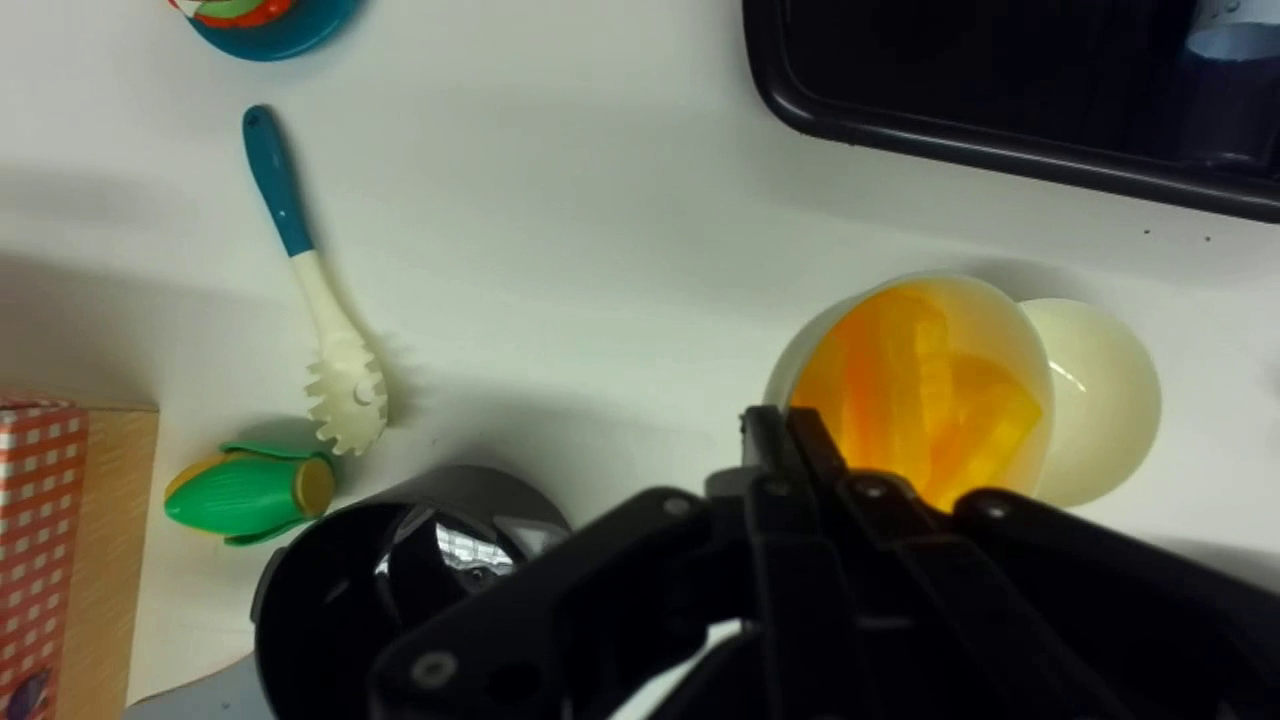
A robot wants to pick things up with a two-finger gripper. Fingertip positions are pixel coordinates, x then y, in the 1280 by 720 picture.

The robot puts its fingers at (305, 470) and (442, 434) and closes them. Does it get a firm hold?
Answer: No

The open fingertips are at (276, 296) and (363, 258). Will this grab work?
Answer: Yes

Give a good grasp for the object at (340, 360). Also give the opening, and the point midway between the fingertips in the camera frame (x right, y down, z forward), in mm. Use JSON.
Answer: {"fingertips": [[288, 289], [350, 264]], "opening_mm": 33, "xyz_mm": [-150, -39, 341]}

